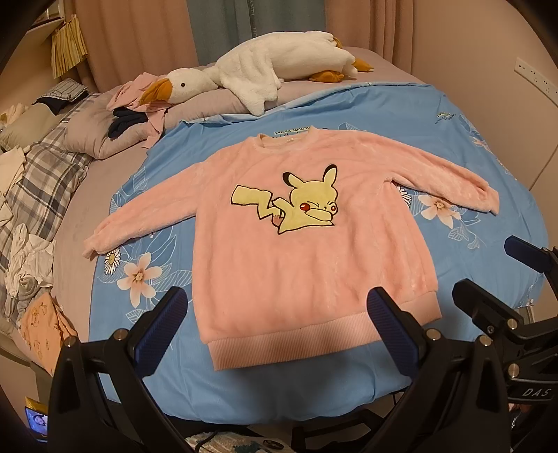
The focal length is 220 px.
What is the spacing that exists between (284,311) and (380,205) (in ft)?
0.781

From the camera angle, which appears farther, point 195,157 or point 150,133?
point 150,133

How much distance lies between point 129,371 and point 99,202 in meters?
0.643

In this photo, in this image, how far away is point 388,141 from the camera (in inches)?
17.09

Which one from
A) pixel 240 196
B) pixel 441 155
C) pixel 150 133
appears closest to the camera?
pixel 240 196

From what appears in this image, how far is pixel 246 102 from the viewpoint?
560 millimetres

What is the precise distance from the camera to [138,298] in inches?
11.34

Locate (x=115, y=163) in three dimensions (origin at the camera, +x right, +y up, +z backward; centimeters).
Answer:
(-59.2, 22.7, -56.9)

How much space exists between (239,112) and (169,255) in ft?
1.583

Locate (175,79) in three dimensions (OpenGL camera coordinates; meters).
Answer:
(-0.357, 0.499, -0.528)

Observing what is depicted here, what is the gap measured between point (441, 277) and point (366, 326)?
0.159 metres

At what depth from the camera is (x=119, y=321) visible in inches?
10.26

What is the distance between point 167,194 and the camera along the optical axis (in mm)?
416

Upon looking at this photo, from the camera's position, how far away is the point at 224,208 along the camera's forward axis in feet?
1.199

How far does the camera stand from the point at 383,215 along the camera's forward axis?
1.066 feet

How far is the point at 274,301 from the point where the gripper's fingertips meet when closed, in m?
0.144

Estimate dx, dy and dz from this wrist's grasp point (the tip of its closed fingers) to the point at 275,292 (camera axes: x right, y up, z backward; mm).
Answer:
(-6, -51, -137)

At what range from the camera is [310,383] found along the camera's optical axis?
20.4 centimetres

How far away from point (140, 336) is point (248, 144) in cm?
46.0

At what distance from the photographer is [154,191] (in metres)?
0.426

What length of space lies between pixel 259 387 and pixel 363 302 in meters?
0.168

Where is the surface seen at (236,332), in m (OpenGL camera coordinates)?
(-0.055, -0.132, -0.238)

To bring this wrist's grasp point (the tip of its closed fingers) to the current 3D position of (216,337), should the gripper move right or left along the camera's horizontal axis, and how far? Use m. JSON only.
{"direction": "left", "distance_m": 0.079}

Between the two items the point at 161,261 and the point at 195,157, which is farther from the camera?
the point at 195,157

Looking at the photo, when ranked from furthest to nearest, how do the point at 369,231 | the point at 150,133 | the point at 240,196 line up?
the point at 150,133, the point at 240,196, the point at 369,231

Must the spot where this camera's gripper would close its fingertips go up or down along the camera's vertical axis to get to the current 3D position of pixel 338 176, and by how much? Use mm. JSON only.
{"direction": "up", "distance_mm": 130}

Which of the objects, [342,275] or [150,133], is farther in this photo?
[150,133]
